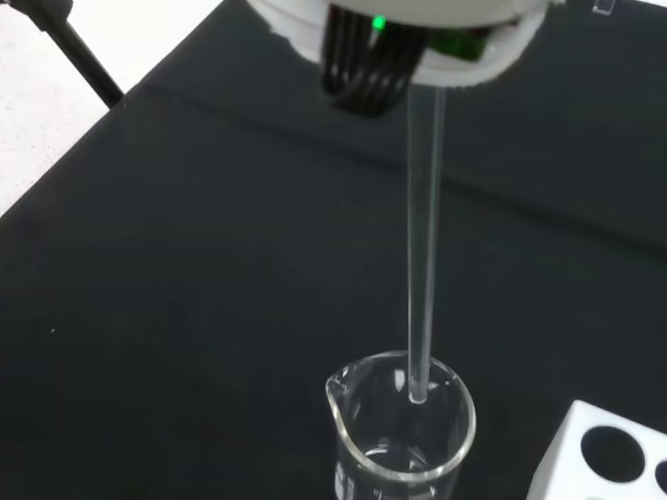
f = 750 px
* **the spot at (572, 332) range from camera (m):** 0.517
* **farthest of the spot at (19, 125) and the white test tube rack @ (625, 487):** spot at (19, 125)
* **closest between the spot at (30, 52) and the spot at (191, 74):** spot at (191, 74)
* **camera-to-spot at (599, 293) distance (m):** 0.539
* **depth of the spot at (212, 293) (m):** 0.532
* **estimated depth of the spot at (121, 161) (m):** 0.619
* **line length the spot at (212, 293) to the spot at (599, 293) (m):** 0.274
